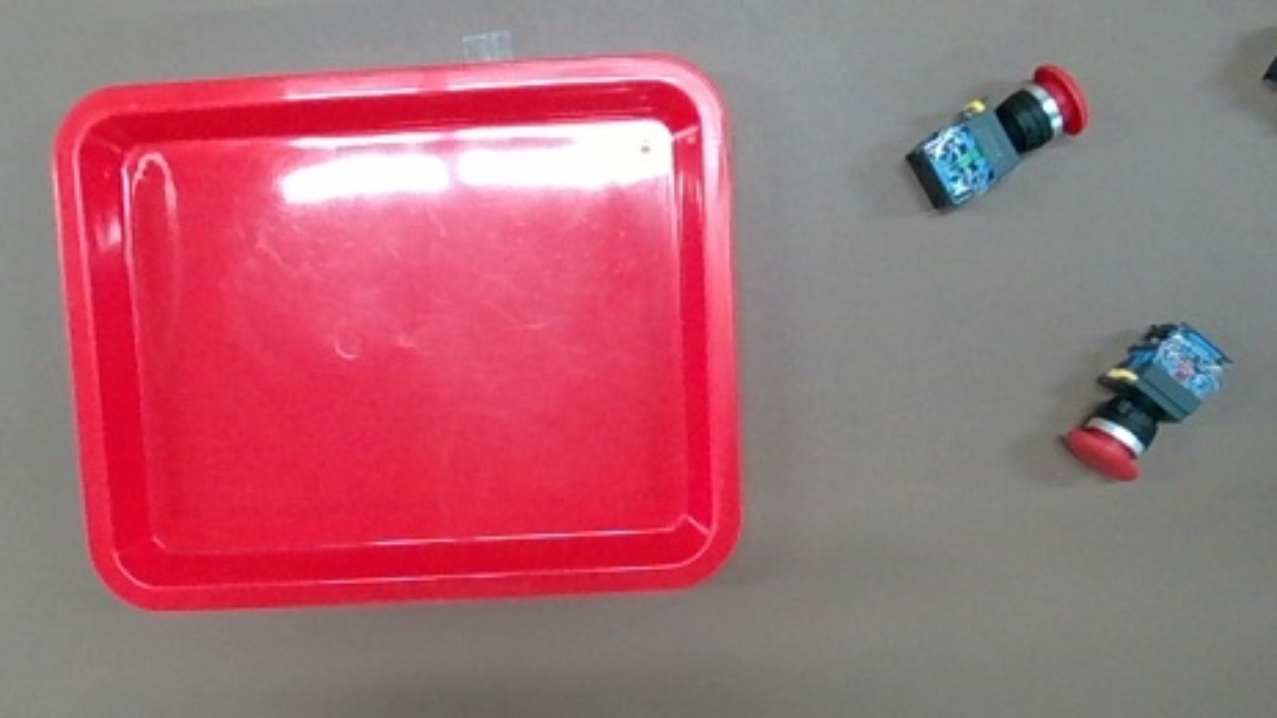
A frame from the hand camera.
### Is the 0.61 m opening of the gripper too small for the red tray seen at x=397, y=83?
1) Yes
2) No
2) No

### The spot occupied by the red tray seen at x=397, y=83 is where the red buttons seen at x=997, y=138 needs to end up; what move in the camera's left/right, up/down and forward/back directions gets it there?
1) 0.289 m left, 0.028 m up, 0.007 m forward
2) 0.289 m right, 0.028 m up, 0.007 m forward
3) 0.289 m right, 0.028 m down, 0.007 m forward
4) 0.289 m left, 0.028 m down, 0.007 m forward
1) 0.289 m left, 0.028 m up, 0.007 m forward

